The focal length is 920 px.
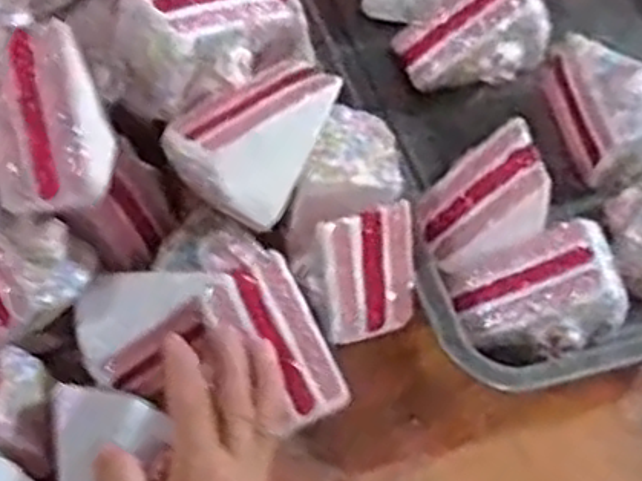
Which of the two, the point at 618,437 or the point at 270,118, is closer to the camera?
the point at 270,118

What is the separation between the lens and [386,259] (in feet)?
1.768

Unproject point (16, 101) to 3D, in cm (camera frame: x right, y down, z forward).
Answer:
(-15.2, -6.9, 45.0)

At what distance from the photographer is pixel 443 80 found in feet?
2.241

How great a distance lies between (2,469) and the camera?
436mm

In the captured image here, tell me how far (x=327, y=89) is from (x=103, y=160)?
0.125m

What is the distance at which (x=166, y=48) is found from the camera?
0.493 metres

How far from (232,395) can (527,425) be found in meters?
0.187

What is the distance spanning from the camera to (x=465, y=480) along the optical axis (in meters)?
0.539

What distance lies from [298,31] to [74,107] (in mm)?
196

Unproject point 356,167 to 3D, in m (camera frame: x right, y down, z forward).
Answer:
(0.016, -0.039, 0.542)

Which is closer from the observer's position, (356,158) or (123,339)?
(123,339)

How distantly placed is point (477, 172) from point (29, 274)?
26.8cm

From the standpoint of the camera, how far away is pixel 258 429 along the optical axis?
0.455 m

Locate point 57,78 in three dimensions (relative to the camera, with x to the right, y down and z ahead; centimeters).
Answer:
(-13.0, -8.0, 45.1)

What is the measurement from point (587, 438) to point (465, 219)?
0.473 ft

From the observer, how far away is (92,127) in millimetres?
475

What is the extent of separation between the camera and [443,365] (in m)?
0.575

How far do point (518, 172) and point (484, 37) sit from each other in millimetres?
149

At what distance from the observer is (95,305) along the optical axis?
20.03 inches
